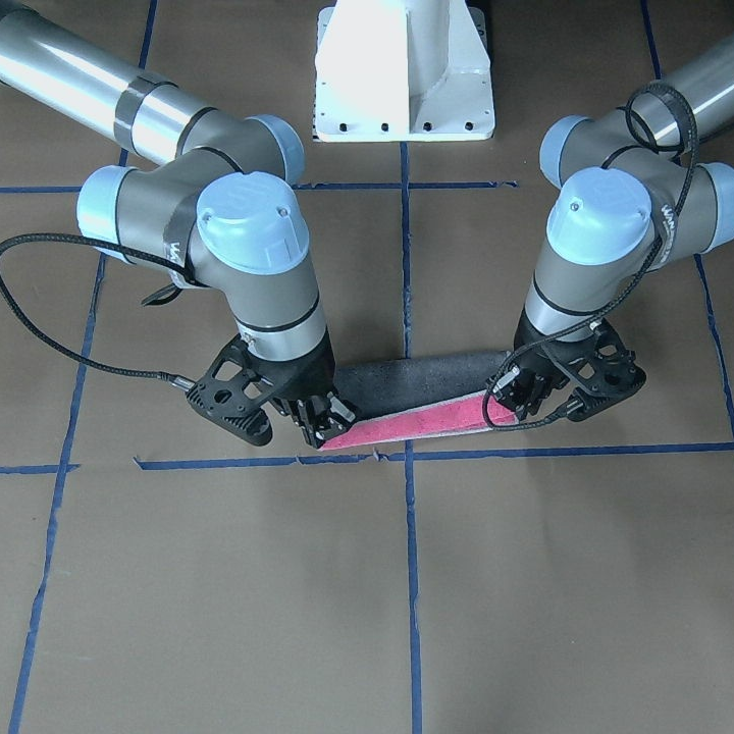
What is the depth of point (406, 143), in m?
1.02
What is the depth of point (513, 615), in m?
0.77
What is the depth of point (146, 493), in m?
0.81
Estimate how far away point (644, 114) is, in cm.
69.9
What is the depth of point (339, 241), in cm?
95.8
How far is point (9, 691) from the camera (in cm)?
71.7
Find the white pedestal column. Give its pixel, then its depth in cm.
(385, 70), 100.5 cm
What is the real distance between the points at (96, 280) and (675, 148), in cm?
72.7
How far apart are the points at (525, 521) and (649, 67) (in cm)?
75.6
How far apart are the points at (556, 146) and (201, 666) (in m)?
0.65
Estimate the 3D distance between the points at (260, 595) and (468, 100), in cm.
74.3
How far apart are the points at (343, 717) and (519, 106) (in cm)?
85.7
